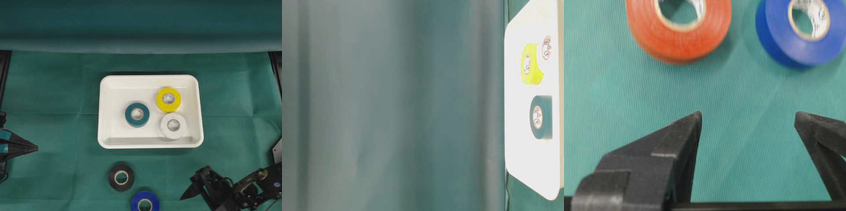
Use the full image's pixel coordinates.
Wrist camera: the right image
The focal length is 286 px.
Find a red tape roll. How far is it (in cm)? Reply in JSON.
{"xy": [678, 26], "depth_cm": 19.9}
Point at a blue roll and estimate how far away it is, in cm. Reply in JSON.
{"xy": [804, 29], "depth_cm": 24.2}
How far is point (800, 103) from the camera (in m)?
0.234
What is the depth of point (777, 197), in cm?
21.9
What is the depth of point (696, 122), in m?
0.134
